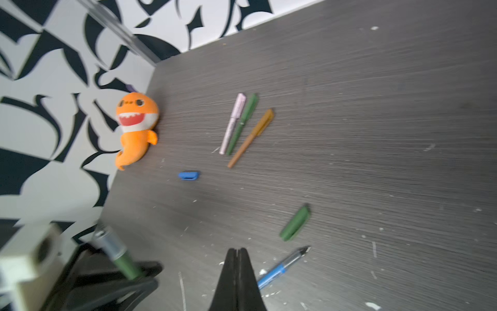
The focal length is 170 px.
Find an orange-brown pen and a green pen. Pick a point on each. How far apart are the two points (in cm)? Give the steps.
Orange-brown pen: pixel (268, 117), depth ≈ 34.3 cm
Green pen: pixel (251, 105), depth ≈ 37.6 cm
Difference across the image ≈ 4.4 cm
Depth difference = 37.6 − 34.3 = 3.3 cm
Distance = √(difference across the image² + depth difference²) = √(4.4² + 3.3²) = 5.5 cm
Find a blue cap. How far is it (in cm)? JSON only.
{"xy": [185, 175], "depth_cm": 41.3}
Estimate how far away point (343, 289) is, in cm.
21.8
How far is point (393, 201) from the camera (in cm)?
21.9
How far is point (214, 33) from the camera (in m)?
0.57
